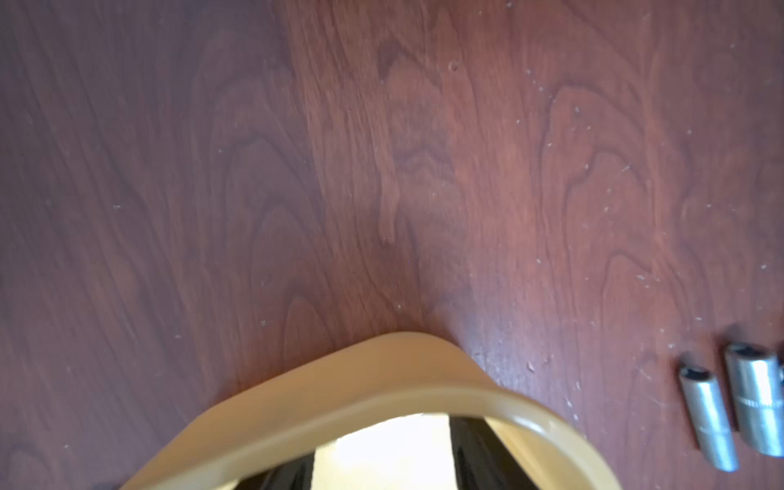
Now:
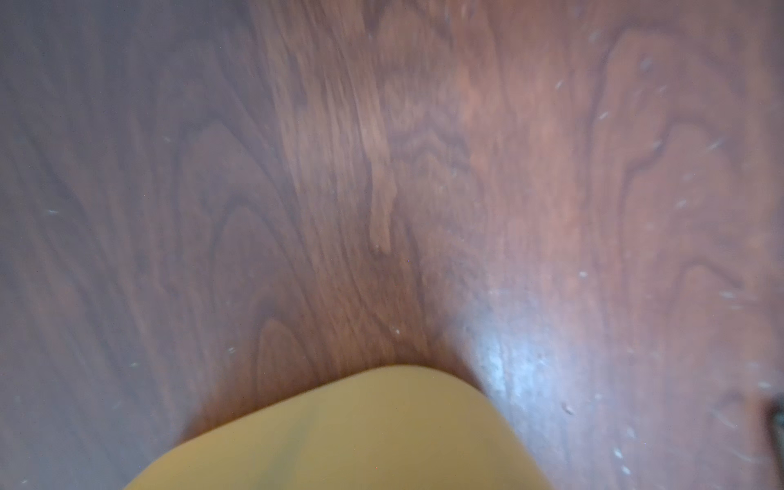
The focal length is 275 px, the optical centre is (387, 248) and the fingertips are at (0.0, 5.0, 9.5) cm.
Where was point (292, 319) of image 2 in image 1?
[315, 297]
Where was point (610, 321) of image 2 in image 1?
[559, 298]
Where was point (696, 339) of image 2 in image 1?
[621, 311]
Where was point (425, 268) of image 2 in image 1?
[421, 256]
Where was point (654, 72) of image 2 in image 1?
[583, 115]
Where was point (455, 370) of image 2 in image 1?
[444, 336]
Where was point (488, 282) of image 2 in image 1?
[469, 267]
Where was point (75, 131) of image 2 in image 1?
[143, 142]
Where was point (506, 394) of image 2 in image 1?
[483, 356]
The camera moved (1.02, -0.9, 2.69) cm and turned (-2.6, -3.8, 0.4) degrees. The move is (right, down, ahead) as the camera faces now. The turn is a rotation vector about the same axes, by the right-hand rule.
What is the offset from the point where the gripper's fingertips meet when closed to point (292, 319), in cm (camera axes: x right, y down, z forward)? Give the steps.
In image 1: (315, 297)
Lens distortion: small
Without the rotation = (315, 297) rotated by (2.6, 3.8, -0.4) degrees = (335, 284)
Shift in x = 335 − 292 = 43 px
Pixels from centre = 335 − 387 = -52 px
Depth = (focal length × move right − pixels from centre × move ahead) ÷ shift = (275 × 1.02 − (-52) × 2.69) ÷ 43 = (280.5 − (-139.88)) ÷ 43 = 420.38 ÷ 43 = 9.8 cm
Right of the camera = (x − centre x) × depth ÷ focal length = (292 − 387) × 9.8 ÷ 275 = -3.4 cm
Down from the camera = (y − centre y) × depth ÷ focal length = (319 − 248) × 9.8 ÷ 275 = 2.5 cm
Offset = (right, down, depth) − fingertips = (-3.4, 2.5, 9.8) − (0.0, 5.0, 9.5) = (-3.4, -2.5, 0.3) cm
Between the fingers? no
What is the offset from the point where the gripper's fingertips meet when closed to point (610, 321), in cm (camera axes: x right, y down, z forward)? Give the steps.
In image 1: (559, 298)
Lens distortion: small
Without the rotation = (559, 298) rotated by (2.6, 3.8, -0.4) degrees = (584, 286)
Shift in y = 286 − 321 = -35 px
Pixels from centre = 286 − 248 = 38 px
Depth = (focal length × move down − pixels from centre × move ahead) ÷ shift = (275 × (-0.9) − 38 × 2.69) ÷ (-35) = (-247.5 − 102.22) ÷ (-35) = -349.72 ÷ (-35) = 10.0 cm
Right of the camera ≈ 8.2 cm
Down from the camera ≈ 2.5 cm
Offset = (right, down, depth) − fingertips = (8.2, 2.5, 10.0) − (0.0, 5.0, 9.5) = (8.2, -2.5, 0.5) cm
Between the fingers? no
